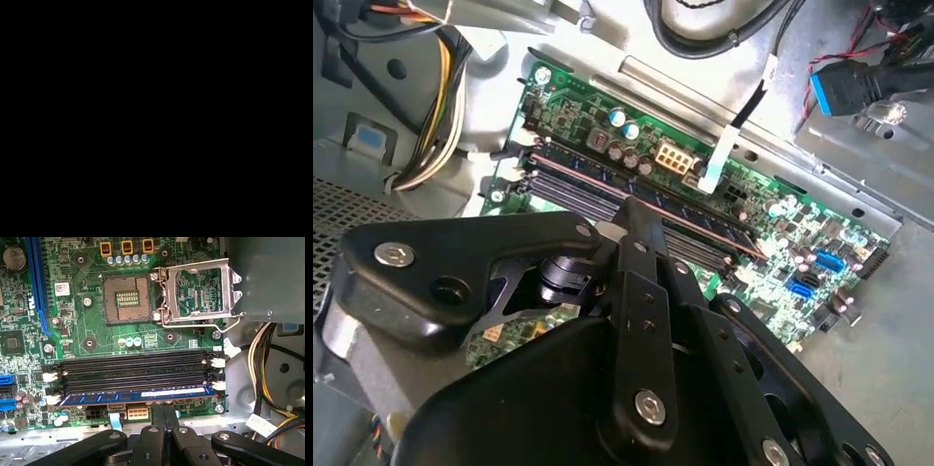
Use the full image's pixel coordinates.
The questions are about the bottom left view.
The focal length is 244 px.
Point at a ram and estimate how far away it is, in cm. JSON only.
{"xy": [136, 395], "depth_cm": 21.0}
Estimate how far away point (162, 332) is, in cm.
22.6
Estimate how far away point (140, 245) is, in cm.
21.4
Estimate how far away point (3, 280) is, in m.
0.217
